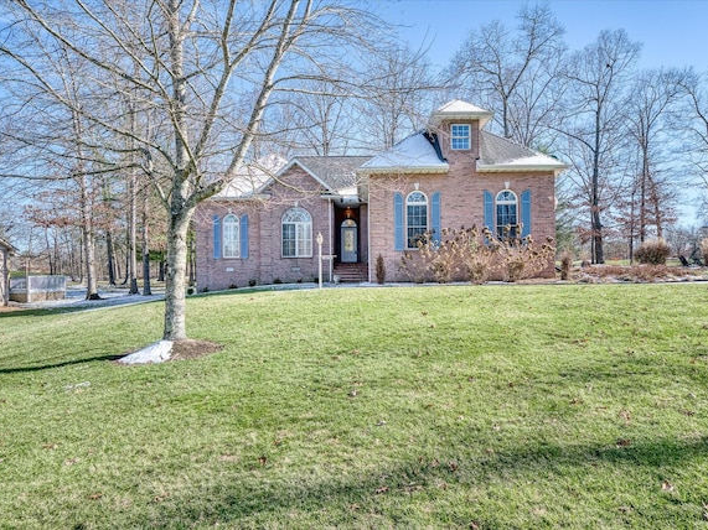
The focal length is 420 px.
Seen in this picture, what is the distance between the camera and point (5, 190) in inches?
252

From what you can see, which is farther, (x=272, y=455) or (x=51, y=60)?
(x=51, y=60)

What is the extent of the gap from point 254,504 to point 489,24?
3011 cm

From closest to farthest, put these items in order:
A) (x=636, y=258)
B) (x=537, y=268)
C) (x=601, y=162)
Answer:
(x=537, y=268), (x=636, y=258), (x=601, y=162)

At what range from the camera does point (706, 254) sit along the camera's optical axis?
1731 cm

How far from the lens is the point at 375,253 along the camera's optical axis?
50.5ft

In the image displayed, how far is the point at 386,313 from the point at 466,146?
9.29 m

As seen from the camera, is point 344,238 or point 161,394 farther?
point 344,238

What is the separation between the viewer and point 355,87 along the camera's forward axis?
6.27 metres

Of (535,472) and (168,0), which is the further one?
(168,0)

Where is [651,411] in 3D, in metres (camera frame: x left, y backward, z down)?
(-2.93, -4.02, 1.45)

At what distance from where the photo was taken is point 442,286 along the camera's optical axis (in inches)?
474

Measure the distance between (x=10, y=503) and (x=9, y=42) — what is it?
510 cm

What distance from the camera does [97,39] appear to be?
548cm

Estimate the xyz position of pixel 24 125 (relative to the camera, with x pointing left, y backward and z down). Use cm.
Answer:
(445, -585, -189)

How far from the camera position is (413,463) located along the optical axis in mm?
3489

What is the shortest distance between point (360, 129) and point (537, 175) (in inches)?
419

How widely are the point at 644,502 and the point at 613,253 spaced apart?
45222 millimetres

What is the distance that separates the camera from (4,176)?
19.2 feet

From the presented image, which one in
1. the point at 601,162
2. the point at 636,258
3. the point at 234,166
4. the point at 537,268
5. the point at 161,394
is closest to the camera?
the point at 161,394

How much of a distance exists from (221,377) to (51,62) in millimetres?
4580

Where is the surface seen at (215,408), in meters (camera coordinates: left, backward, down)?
(1.54, -4.75, 1.60)

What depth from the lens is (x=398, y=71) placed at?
20.0 ft
